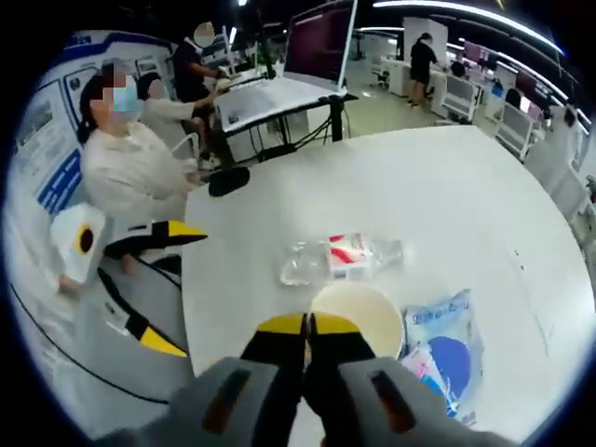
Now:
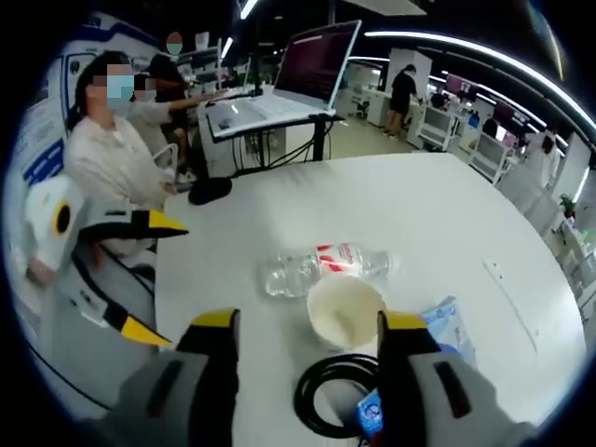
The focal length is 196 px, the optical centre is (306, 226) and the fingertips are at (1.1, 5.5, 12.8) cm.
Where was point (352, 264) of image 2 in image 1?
[363, 256]
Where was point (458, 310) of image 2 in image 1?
[472, 304]
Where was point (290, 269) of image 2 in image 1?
[305, 258]
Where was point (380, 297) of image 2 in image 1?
[384, 297]
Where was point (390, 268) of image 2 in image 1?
[404, 257]
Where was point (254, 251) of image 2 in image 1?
[272, 242]
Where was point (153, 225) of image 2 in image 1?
[173, 234]
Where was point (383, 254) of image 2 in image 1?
[397, 243]
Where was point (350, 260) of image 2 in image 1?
[362, 251]
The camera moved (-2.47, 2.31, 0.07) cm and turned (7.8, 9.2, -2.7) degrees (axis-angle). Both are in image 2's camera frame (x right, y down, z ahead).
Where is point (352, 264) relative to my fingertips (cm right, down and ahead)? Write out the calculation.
In image 1: (363, 256)
Lens distortion: small
Without the rotation = (363, 256) rotated by (-7.8, -9.2, 2.7) degrees = (329, 285)
Disparity in x = 329 − 352 = -23 px
Pixels from centre = 329 − 306 = 23 px
Depth = (focal length × move right − pixels from centre × move ahead) ÷ disparity = (196 × (-2.47) − 23 × 0.07) ÷ (-23) = (-484.12 − 1.61) ÷ (-23) = -485.73 ÷ (-23) = 21.1 cm
Right of the camera ≈ 5.1 cm
Down from the camera ≈ 4.3 cm
Offset = (right, down, depth) − fingertips = (5.1, 4.3, 21.1) − (1.1, 5.5, 12.8) = (4.0, -1.2, 8.3) cm
Between the fingers? no
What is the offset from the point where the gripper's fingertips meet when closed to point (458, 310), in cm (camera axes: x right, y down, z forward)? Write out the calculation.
In image 1: (472, 304)
Lens distortion: too large to triangulate
Estimated depth ≈ 20.5 cm
Right of the camera ≈ 22.7 cm
Down from the camera ≈ 12.6 cm
Offset = (right, down, depth) − fingertips = (22.7, 12.6, 20.5) − (1.1, 5.5, 12.8) = (21.6, 7.1, 7.7) cm
Between the fingers? no
